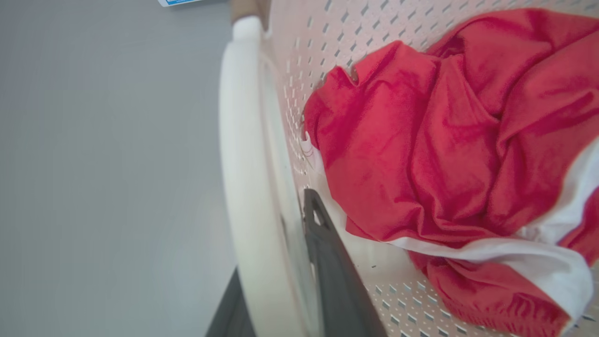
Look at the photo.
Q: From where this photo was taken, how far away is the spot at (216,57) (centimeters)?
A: 41.9cm.
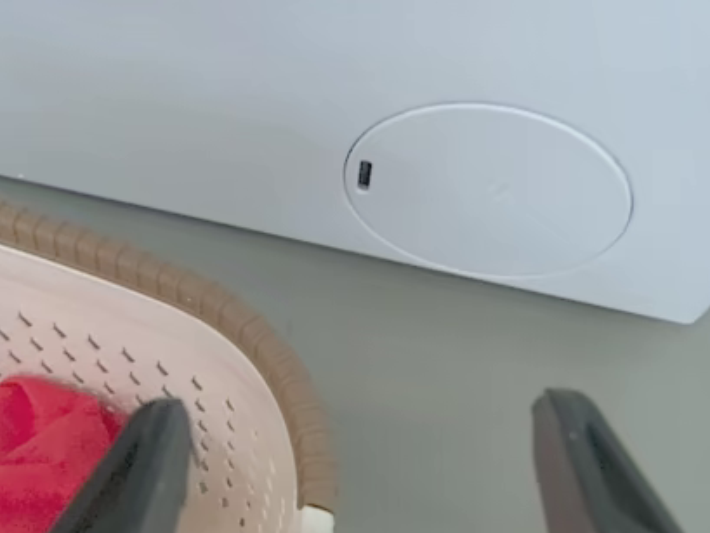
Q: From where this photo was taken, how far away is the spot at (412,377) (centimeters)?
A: 36.6cm.
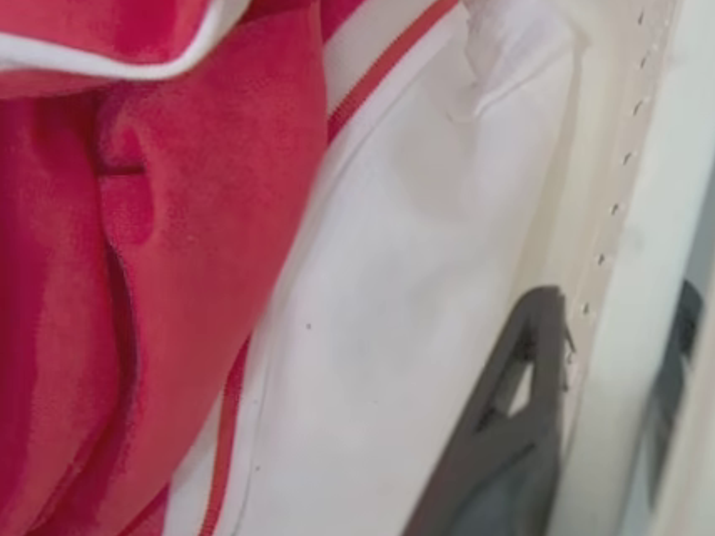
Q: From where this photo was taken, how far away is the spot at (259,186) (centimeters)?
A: 16.2cm.
